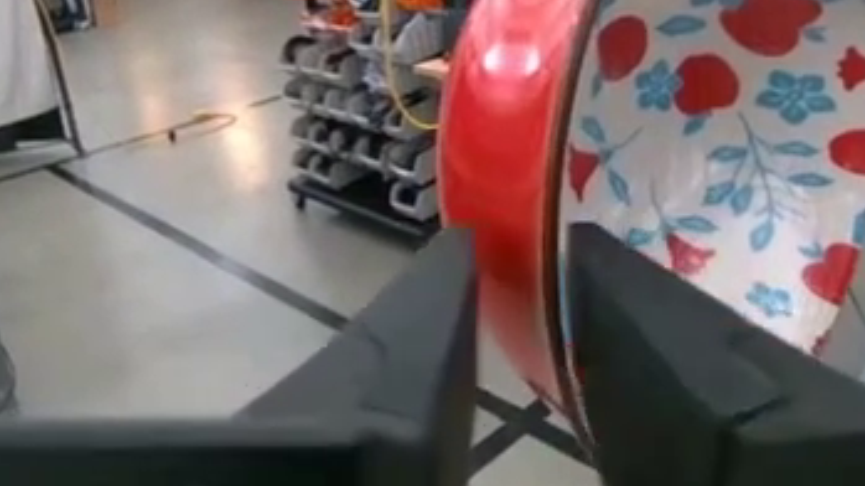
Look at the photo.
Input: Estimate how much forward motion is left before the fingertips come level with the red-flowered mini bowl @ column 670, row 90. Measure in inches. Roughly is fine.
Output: roughly 3 inches
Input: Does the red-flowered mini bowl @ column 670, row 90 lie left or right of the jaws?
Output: right
